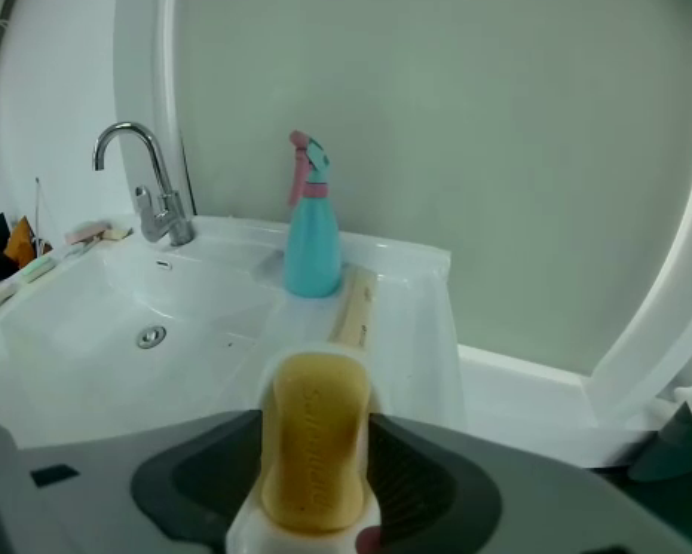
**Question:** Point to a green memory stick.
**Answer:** I don't see any green memory stick in this image.

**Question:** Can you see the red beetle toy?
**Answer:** nope

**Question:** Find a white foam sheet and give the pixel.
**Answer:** No white foam sheet in view, so I can't say.

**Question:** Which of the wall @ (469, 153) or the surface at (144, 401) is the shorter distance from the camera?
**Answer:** the surface at (144, 401)

